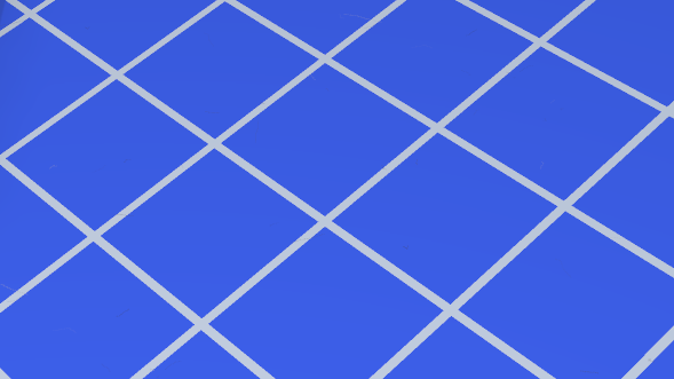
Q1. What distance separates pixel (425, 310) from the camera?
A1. 46.5 cm

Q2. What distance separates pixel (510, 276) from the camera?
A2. 47.1 cm

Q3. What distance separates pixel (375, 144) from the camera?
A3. 51.6 cm

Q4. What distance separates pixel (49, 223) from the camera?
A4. 50.6 cm

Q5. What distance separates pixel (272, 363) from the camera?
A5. 45.6 cm

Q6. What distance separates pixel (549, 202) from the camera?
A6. 49.0 cm

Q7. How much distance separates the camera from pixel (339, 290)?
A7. 47.4 cm

